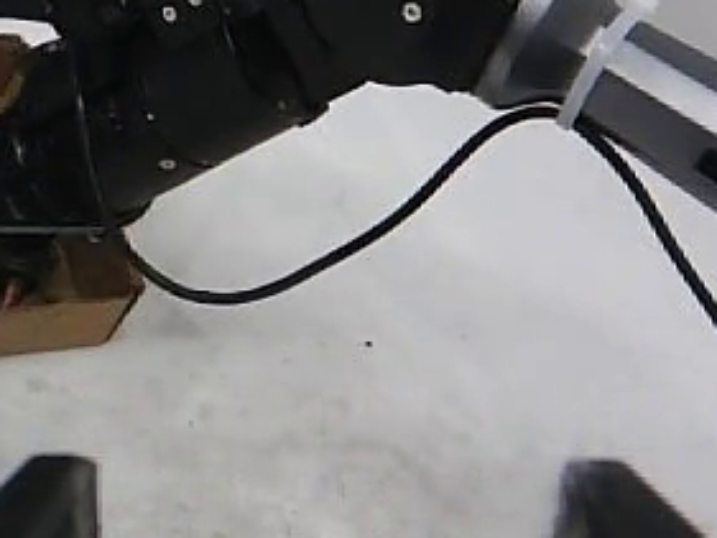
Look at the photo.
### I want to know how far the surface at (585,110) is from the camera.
approximately 0.377m

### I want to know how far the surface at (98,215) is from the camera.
approximately 0.462m

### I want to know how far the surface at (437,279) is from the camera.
approximately 0.691m

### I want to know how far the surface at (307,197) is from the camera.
approximately 0.682m

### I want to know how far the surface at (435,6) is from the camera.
approximately 0.374m

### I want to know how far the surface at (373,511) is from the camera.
approximately 0.565m

